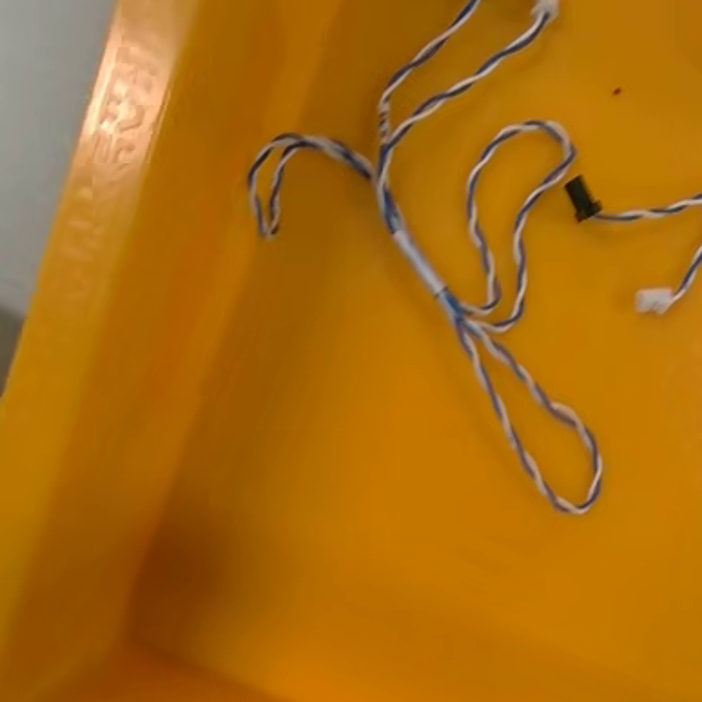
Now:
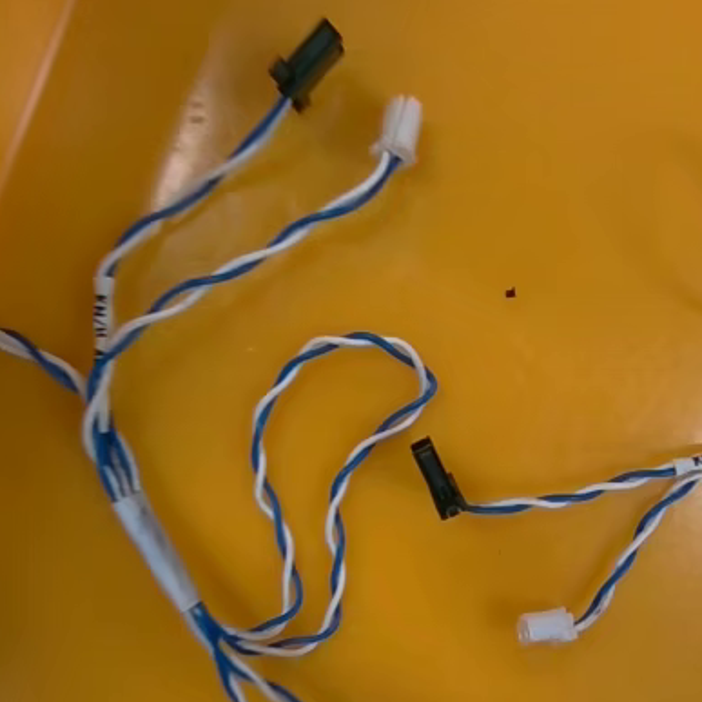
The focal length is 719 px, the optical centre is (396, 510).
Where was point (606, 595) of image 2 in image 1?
[691, 275]
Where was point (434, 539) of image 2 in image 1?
[580, 249]
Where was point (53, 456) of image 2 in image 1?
[352, 217]
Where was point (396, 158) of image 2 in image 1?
[547, 13]
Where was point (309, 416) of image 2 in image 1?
[501, 178]
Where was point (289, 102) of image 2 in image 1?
out of view
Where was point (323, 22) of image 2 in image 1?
out of view
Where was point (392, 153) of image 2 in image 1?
[545, 10]
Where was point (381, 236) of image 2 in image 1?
[540, 64]
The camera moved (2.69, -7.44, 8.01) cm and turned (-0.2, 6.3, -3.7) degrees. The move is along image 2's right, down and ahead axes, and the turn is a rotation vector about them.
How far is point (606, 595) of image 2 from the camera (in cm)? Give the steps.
In image 1: (691, 275)
Lens distortion: small
Without the rotation = (691, 275) rotated by (0.2, -6.3, 3.7) degrees = (616, 298)
Parallax in y = 298 - 595 = -297 px
Pixels from centre = 298 - 510 = -212 px
Depth = (focal length * move down - pixels from centre * move ahead) / parallax = (719 * (-7.44) - (-212) * 8.01) / (-297) = (-5349.36 - (-1698.12)) / (-297) = -3651.24 / (-297) = 12.3 cm
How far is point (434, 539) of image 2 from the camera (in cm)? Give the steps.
In image 1: (580, 249)
Lens distortion: small
Without the rotation = (580, 249) rotated by (0.2, -6.3, 3.7) degrees = (514, 262)
Parallax in y = 262 - 539 = -277 px
Pixels from centre = 262 - 510 = -248 px
Depth = (focal length * move down - pixels from centre * move ahead) / parallax = (719 * (-7.44) - (-248) * 8.01) / (-277) = (-5349.36 - (-1986.48)) / (-277) = -3362.88 / (-277) = 12.1 cm
